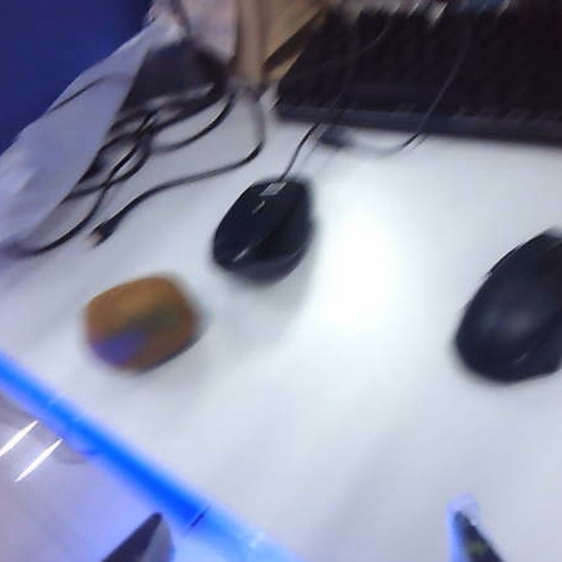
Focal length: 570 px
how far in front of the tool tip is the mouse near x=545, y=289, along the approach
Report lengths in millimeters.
Approx. 221 millimeters.
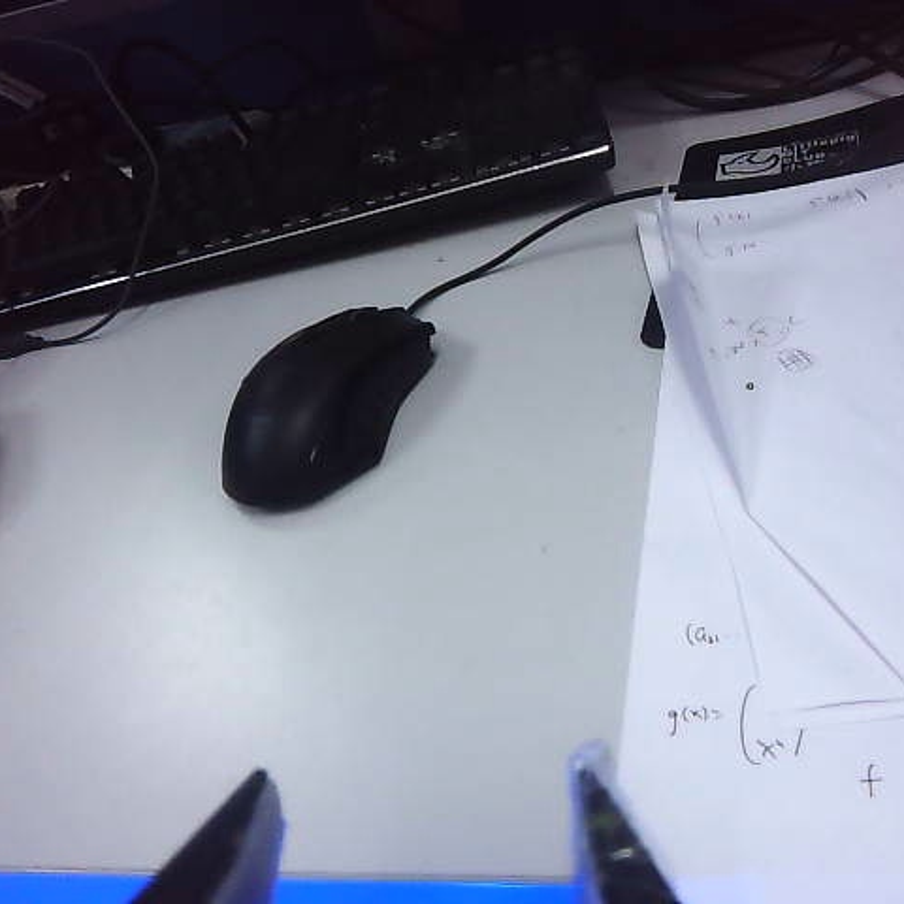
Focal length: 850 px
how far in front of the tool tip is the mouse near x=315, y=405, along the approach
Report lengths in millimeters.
Approx. 228 millimeters.
